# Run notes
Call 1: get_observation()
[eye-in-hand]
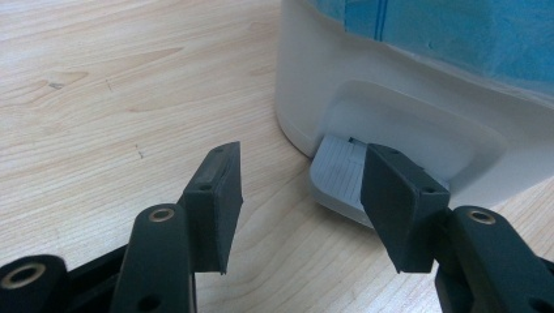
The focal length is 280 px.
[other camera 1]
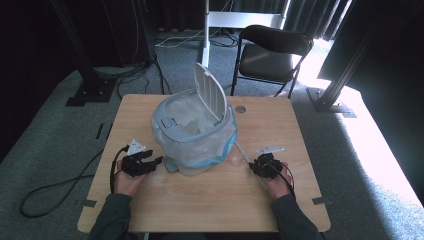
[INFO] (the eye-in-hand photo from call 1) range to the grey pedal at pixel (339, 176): 14.1 cm
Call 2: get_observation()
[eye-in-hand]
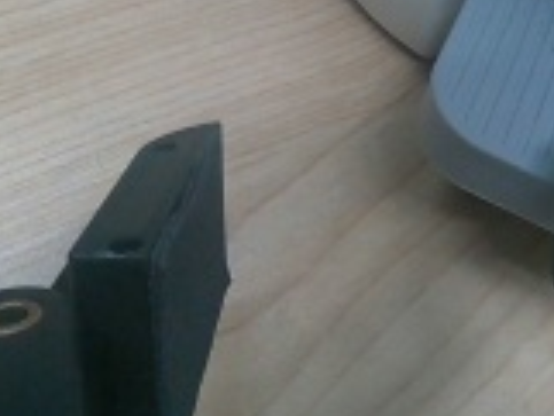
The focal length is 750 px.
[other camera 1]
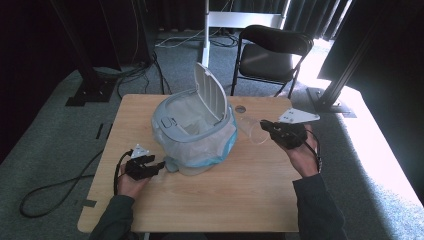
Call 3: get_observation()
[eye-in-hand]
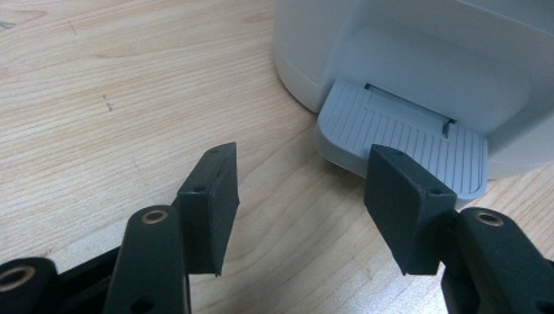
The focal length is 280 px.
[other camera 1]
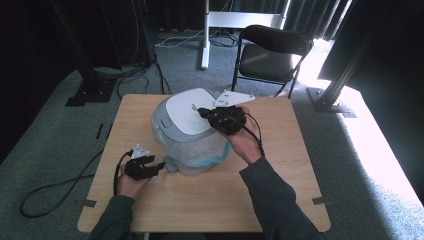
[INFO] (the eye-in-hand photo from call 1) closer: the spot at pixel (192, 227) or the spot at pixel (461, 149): the spot at pixel (192, 227)
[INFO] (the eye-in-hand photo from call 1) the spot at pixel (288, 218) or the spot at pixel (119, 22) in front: the spot at pixel (288, 218)
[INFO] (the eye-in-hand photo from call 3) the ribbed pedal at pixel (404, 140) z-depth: 11.2 cm
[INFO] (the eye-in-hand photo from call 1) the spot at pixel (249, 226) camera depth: 15.3 cm
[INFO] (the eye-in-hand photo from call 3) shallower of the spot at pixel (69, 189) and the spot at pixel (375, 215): the spot at pixel (375, 215)
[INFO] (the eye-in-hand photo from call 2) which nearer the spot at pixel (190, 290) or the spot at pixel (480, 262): the spot at pixel (190, 290)
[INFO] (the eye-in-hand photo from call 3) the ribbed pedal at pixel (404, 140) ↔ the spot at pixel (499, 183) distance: 7.0 cm
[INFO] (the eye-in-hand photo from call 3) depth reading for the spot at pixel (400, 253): 7.9 cm
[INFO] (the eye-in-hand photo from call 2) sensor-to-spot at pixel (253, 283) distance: 12.5 cm
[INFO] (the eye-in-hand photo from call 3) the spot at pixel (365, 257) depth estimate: 11.6 cm
